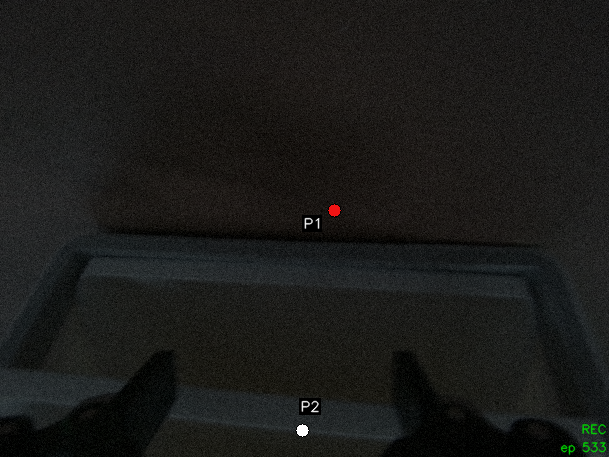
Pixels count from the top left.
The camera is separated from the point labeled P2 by 147 mm.
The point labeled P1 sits 193 mm from the camera.
